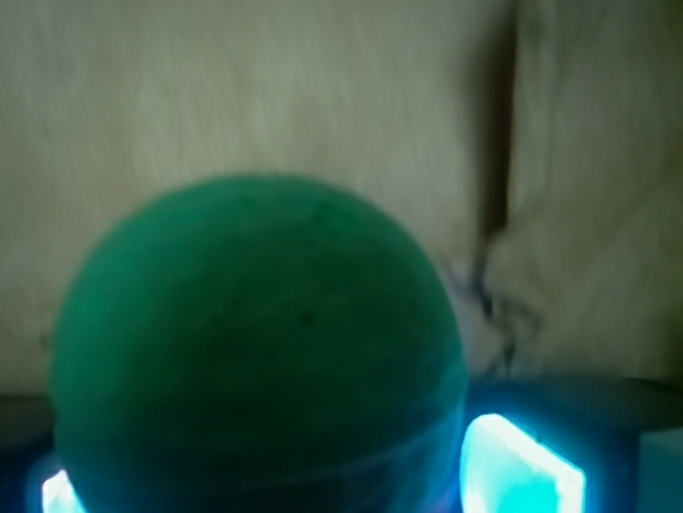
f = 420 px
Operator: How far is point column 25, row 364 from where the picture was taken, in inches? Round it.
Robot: approximately 2 inches
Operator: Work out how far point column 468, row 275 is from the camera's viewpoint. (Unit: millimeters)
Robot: approximately 65 millimeters
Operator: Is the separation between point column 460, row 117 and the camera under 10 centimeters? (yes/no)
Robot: yes
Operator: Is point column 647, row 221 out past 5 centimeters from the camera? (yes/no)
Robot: yes
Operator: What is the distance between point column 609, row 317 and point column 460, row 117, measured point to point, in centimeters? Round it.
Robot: approximately 4 centimeters
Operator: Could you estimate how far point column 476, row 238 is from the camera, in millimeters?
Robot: approximately 64 millimeters
